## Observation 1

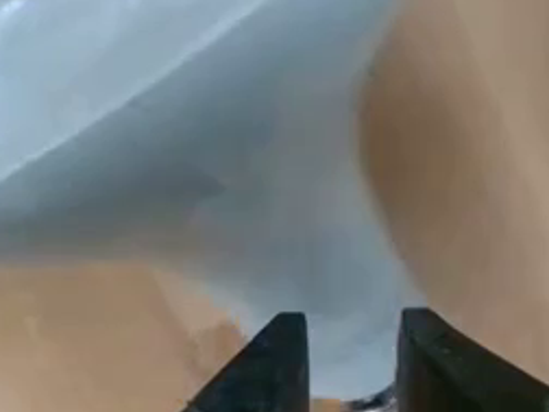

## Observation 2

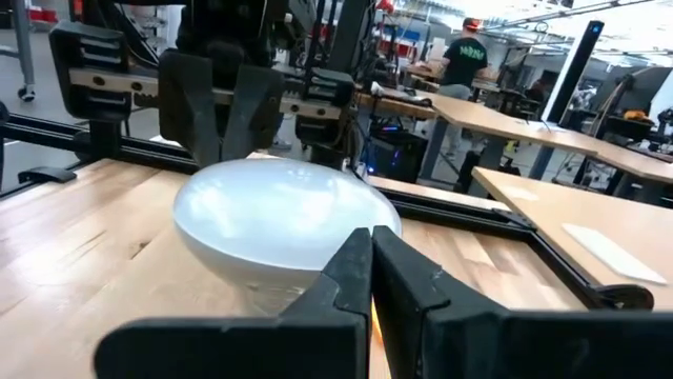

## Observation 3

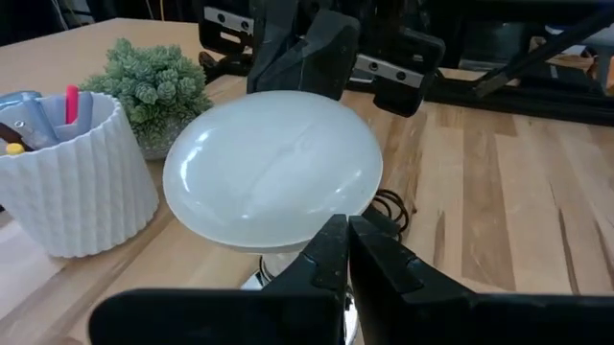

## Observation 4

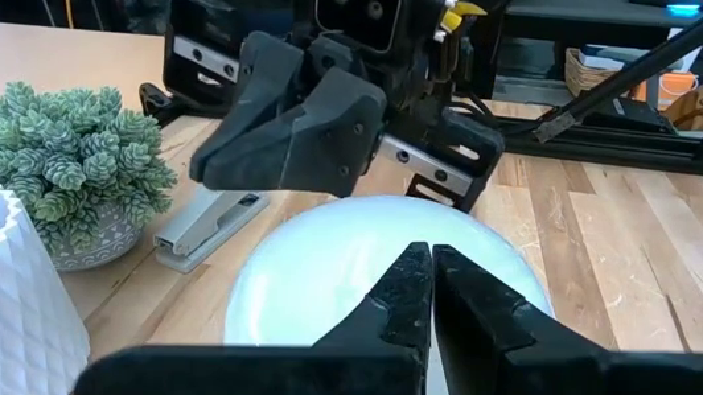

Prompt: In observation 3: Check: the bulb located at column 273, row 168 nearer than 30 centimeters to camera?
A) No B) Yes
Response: B) Yes

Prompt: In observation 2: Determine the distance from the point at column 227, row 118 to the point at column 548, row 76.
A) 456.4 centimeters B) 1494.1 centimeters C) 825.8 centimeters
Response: A) 456.4 centimeters

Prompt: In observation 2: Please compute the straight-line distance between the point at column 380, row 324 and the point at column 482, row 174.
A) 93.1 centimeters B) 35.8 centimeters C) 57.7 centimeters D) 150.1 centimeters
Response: A) 93.1 centimeters

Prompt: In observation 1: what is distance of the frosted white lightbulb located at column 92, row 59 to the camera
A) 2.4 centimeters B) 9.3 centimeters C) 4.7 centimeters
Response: B) 9.3 centimeters

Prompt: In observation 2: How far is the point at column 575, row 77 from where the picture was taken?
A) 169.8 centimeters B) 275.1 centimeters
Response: B) 275.1 centimeters

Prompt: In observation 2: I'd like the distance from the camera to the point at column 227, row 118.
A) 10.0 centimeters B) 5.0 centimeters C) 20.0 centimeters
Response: C) 20.0 centimeters

